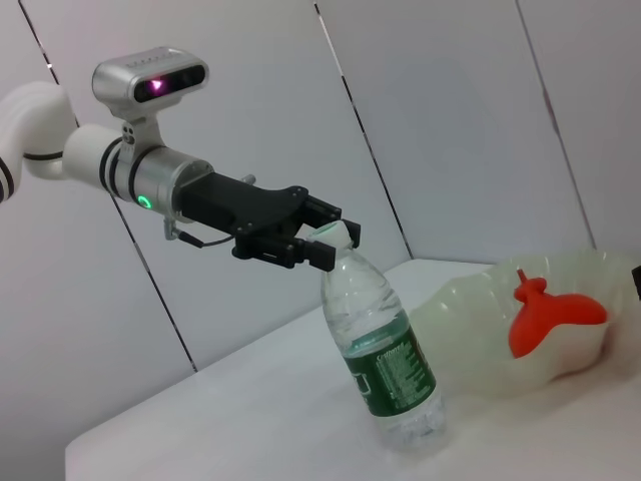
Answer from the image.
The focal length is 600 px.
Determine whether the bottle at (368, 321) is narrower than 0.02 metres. No.
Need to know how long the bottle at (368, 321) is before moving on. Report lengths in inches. 7.6 inches.
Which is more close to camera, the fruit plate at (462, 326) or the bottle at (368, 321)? The bottle.
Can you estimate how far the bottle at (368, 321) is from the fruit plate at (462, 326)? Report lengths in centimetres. 18.4 centimetres.
